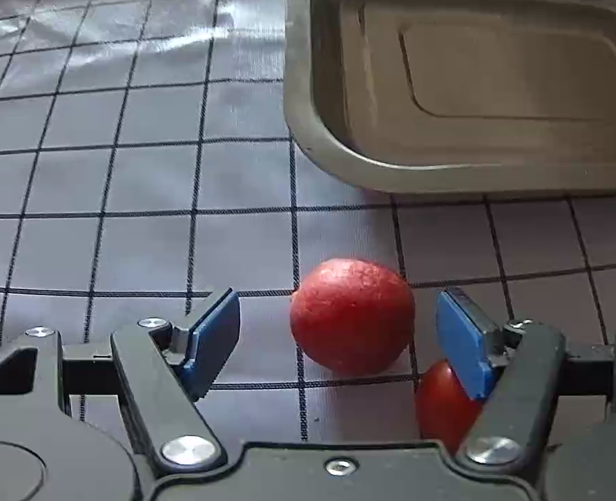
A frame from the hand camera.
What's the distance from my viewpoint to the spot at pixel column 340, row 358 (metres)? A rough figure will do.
0.16 m
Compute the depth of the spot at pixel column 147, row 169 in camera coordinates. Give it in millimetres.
213 mm
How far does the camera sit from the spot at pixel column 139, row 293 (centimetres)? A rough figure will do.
19 cm
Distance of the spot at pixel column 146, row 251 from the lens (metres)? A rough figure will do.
0.20 m
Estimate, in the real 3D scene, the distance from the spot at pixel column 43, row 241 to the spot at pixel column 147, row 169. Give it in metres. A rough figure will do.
0.06 m
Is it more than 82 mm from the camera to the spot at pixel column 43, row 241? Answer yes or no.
yes
